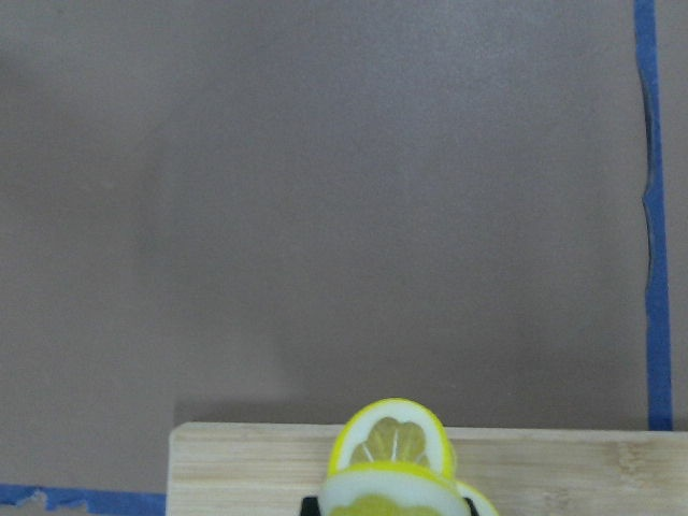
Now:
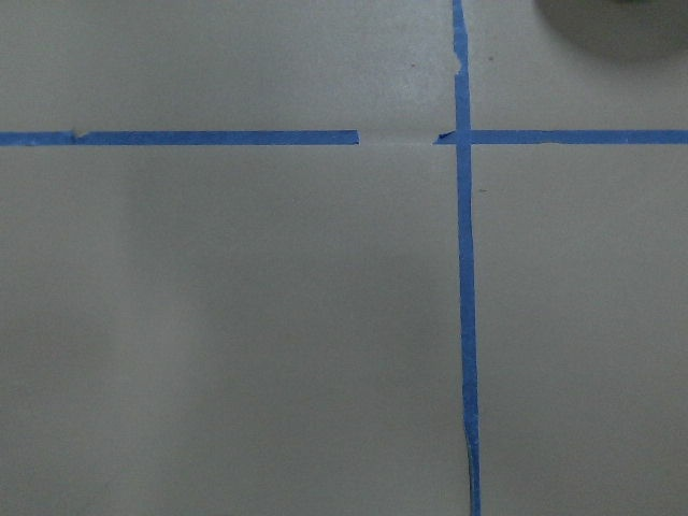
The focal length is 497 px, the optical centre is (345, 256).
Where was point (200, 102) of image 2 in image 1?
out of view
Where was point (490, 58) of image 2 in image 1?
out of view
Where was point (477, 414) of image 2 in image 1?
[653, 54]
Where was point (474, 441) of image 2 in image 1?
[649, 87]
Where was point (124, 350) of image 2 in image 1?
out of view
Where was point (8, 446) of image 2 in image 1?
[37, 86]
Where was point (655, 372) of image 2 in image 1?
out of view
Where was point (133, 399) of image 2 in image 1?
[196, 31]
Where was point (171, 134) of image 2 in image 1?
out of view
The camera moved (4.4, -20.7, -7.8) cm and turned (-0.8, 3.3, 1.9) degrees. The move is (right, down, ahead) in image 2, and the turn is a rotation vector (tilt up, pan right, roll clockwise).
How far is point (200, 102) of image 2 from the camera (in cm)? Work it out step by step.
Same point in image 1: out of view, so can't triangulate
Depth ≈ 34.3 cm
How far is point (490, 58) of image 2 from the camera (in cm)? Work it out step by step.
Same point in image 1: out of view, so can't triangulate
Depth ≈ 34.7 cm
